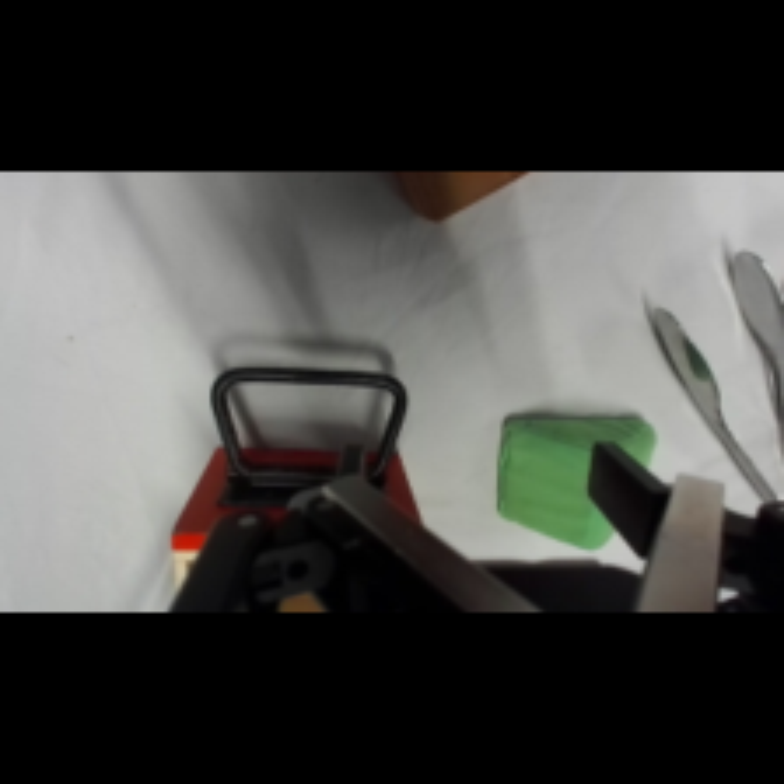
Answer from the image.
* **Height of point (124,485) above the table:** 0 millimetres.
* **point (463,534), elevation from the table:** 0 millimetres.
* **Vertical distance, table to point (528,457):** 19 millimetres.
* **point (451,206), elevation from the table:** 36 millimetres.
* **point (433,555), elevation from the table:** 181 millimetres.
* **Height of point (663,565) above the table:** 189 millimetres.
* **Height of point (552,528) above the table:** 34 millimetres.
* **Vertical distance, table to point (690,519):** 175 millimetres.
